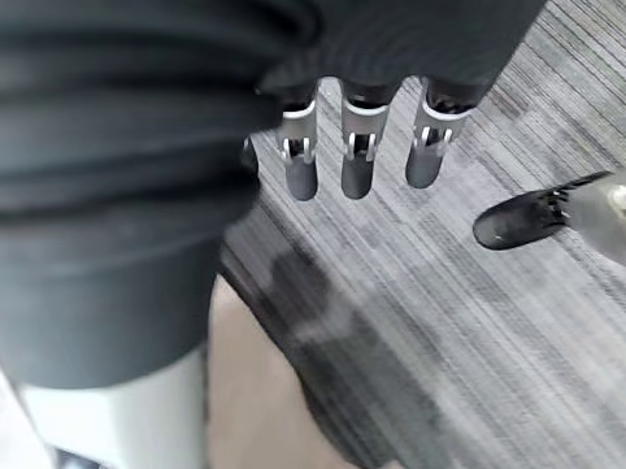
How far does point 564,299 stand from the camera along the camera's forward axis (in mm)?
563

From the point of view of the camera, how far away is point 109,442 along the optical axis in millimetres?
70

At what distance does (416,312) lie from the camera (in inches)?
23.54

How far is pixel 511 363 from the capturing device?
1.887 feet

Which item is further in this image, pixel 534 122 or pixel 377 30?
pixel 534 122

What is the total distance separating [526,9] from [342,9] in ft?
0.12

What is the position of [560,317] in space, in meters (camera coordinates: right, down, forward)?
(0.353, 0.119, 0.565)

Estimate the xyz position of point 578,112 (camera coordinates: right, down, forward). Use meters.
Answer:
(0.362, -0.166, 0.548)

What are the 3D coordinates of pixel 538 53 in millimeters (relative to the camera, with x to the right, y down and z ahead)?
(314, -252, 563)

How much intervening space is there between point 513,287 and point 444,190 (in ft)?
0.57

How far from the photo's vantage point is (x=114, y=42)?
4.7 centimetres

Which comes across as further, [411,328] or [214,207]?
[411,328]

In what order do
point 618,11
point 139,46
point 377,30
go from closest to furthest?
point 139,46 < point 377,30 < point 618,11

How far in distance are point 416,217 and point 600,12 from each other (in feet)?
1.20

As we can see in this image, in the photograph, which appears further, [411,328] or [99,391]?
[411,328]

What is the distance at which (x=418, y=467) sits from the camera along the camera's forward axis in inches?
23.55

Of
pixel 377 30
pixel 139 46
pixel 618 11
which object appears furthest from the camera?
pixel 618 11

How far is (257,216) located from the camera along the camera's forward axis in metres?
0.65

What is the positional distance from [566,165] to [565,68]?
5.28 inches

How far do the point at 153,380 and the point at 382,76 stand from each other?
0.08 meters

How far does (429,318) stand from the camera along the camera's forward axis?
0.59 meters

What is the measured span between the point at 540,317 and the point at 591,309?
6.6cm

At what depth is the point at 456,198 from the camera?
1.927 feet
